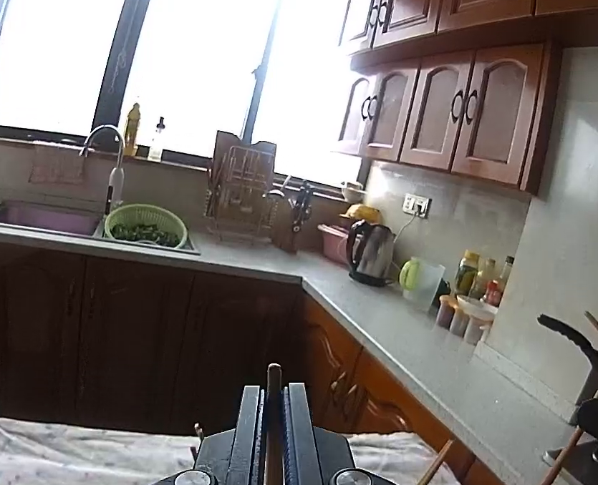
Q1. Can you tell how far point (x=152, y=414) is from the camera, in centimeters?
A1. 143.4

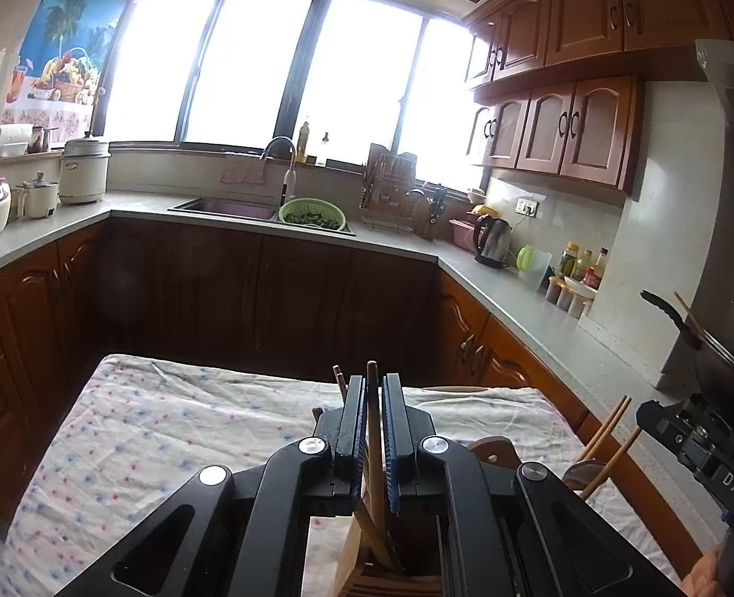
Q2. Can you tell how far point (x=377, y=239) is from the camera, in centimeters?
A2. 134.6

